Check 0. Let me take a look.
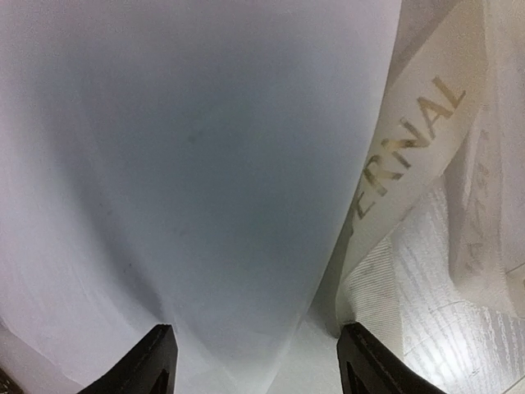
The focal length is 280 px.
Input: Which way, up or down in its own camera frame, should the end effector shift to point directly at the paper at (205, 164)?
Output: Up
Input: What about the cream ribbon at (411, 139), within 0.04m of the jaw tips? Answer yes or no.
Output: No
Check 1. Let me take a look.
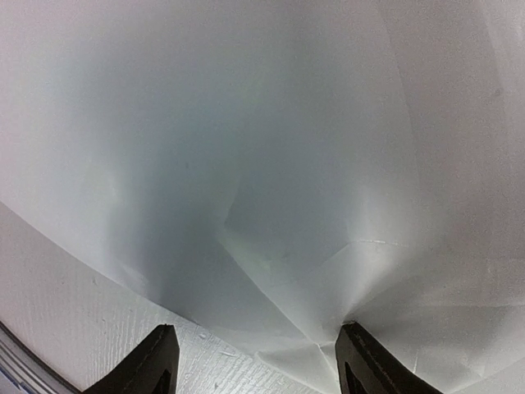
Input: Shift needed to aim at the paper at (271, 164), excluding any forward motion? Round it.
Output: Right 0.00m / up 0.06m
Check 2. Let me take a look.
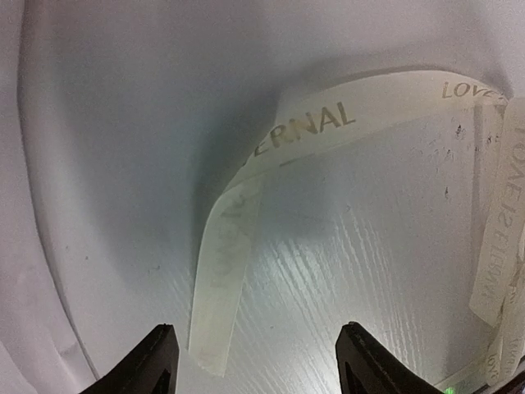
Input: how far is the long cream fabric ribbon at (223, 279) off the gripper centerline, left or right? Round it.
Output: Left 0.02m
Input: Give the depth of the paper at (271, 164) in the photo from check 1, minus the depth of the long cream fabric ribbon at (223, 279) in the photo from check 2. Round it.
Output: -0.05m
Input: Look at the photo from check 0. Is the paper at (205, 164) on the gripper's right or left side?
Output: Left
